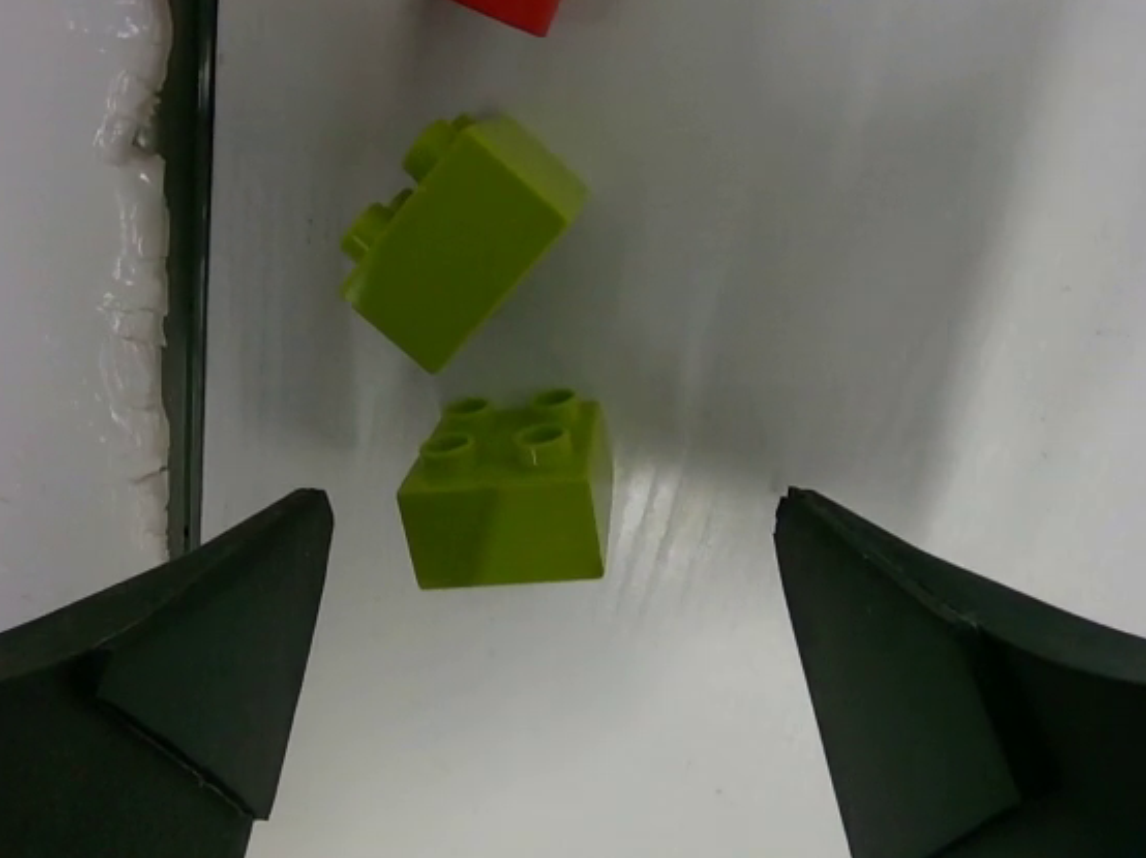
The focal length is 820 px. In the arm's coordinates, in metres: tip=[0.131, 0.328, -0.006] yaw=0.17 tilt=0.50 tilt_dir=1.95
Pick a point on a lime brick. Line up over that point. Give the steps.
Lime brick: pixel (505, 488)
Spot straight below the gripper: (550, 512)
Error right in the picture ≈ -0.005 m
Error up in the picture ≈ 0.014 m
Picture right, in the arm's axes = (cos(yaw), sin(yaw)) = (cos(0.17), sin(0.17)) = (0.986, 0.169)
Picture up, in the arm's axes = (-sin(yaw), cos(yaw)) = (-0.169, 0.986)
Move = error right * picture right + error up * picture up = -0.005 * (0.986, 0.169) + 0.014 * (-0.169, 0.986) = (-0.007, 0.013) m
New position = tip + move = (0.131, 0.328) + (-0.007, 0.013) = (0.124, 0.341) m
Length of the move = sqrt((-0.007)^2 + 0.013^2) = 0.015 m
Already lined up (within 0.02 m)? 0.015 < 0.02, so yes
